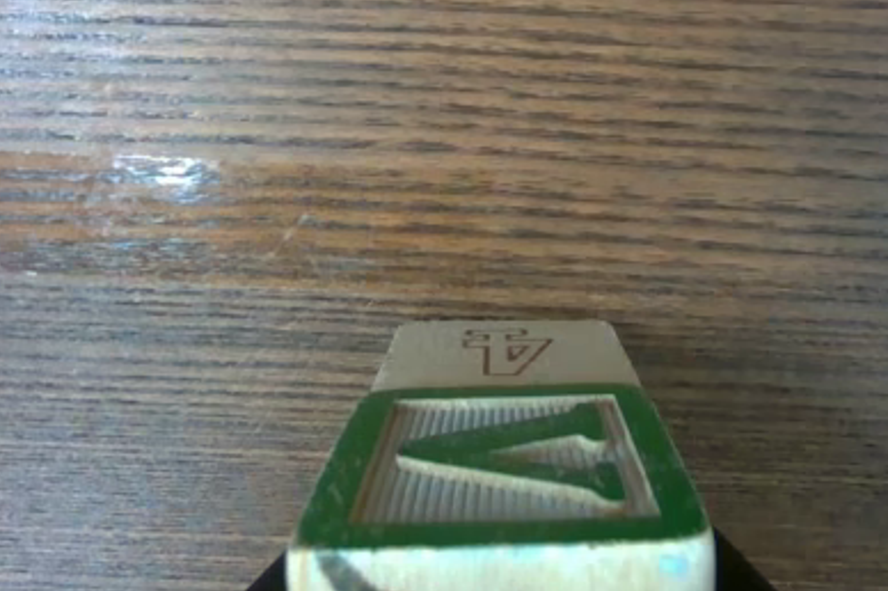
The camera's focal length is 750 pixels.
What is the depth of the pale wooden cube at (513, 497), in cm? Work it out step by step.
True size ~ 3.3 cm
Edges: (314, 497), (696, 497)
Size in pixels = 696 - 314 = 382 px
Distance from the camera = focal length * true size / size in pixels = 750 * 3.3 / 382 = 6.5 cm
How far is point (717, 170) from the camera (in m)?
0.106
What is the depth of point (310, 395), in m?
0.112
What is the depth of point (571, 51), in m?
0.102
